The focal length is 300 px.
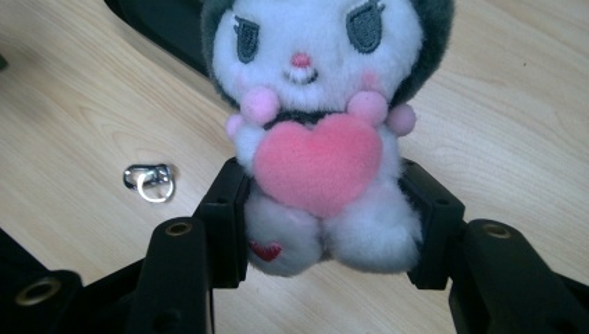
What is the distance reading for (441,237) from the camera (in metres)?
0.07

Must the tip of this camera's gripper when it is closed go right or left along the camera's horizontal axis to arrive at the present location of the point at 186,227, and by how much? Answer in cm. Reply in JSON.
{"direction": "left", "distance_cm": 3.4}

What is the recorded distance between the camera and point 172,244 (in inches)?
2.53

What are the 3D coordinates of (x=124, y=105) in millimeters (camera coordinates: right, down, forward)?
(-163, -59, 288)

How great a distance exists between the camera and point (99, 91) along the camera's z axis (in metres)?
0.29

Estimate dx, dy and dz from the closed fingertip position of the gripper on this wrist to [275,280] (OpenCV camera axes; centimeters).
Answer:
(-2.4, 8.9, 14.1)

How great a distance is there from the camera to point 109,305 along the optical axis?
0.06 meters

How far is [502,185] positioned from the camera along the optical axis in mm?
240

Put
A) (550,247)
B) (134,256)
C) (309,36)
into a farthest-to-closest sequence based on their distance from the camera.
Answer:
(134,256) → (550,247) → (309,36)

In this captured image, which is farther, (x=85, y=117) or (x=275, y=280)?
(x=85, y=117)

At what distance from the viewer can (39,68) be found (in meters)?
0.30

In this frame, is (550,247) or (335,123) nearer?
(335,123)

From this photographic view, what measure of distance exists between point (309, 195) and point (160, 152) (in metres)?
0.24

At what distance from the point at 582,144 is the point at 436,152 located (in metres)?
0.11

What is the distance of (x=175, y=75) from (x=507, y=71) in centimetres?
29.2

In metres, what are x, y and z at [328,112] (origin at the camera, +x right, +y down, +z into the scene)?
(0.009, -0.015, 0.081)

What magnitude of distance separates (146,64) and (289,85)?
0.870 feet

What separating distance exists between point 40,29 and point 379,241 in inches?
15.74

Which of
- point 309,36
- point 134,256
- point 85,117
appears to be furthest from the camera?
point 85,117

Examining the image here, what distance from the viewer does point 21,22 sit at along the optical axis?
31.3 cm

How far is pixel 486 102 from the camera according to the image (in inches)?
9.78

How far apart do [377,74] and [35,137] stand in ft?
1.16

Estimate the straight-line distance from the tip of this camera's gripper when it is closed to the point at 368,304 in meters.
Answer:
0.17

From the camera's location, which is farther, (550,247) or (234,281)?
(550,247)

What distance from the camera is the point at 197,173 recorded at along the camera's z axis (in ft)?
0.89

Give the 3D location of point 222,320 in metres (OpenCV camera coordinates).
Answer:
(-0.060, 0.130, 0.255)

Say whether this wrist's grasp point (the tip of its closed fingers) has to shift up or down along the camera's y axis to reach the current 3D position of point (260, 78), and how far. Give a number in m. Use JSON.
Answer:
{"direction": "up", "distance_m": 0.030}
